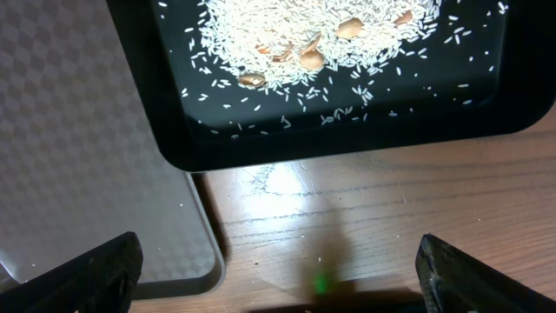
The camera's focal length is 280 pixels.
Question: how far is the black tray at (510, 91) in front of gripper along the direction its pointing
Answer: 13.3 cm.

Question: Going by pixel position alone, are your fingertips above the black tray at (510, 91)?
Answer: No.

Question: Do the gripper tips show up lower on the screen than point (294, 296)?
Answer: No.

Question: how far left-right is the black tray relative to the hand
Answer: 17.0 cm to the right.

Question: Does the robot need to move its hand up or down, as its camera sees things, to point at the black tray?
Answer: Up.

